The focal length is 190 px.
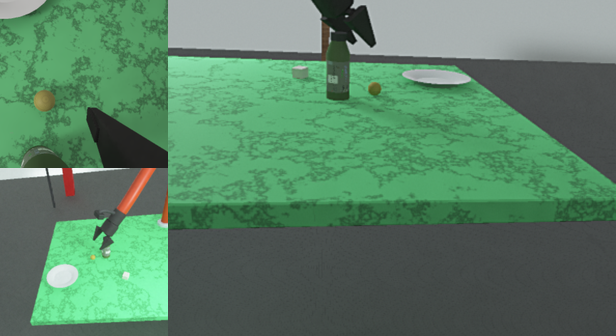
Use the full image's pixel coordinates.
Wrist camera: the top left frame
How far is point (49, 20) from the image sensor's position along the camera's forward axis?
10.68 inches

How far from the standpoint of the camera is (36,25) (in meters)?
0.264

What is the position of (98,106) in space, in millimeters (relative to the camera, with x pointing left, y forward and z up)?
(-17, 265, -29)

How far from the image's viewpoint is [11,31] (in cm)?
25.1

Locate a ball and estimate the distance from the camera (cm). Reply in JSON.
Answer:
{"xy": [44, 100], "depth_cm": 22.0}

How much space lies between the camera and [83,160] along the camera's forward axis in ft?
0.803

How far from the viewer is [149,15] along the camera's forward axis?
31.9 centimetres

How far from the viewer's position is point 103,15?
0.297 metres

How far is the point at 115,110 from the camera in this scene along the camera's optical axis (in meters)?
0.271

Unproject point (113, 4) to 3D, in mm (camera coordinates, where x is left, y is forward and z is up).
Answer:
(-42, 307, 121)

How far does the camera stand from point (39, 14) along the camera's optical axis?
10.60 inches
